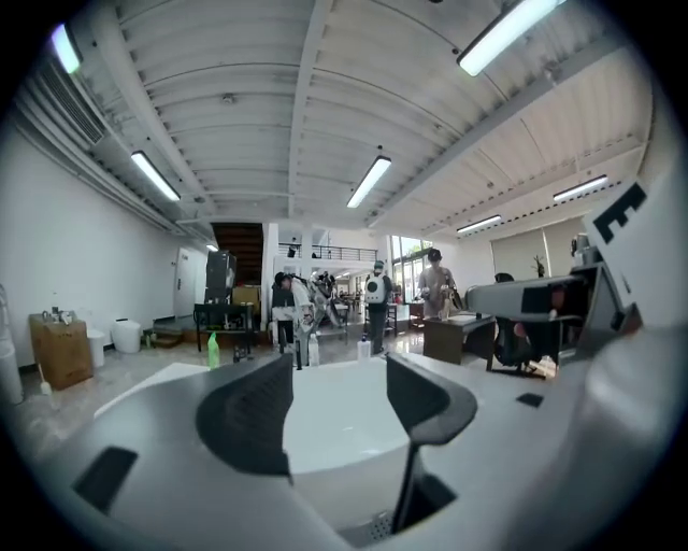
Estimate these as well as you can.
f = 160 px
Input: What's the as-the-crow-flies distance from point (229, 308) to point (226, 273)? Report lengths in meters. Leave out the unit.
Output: 0.90
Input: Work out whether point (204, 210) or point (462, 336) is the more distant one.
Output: point (204, 210)
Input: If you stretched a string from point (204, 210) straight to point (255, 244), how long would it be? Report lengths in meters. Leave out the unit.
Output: 1.41
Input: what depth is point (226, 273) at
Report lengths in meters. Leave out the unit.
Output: 2.91
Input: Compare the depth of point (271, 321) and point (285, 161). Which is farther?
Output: point (271, 321)
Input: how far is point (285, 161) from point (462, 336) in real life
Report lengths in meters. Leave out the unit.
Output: 2.82
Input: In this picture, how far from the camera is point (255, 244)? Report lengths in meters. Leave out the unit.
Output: 3.70
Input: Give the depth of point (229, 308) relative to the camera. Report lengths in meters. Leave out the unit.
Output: 2.41
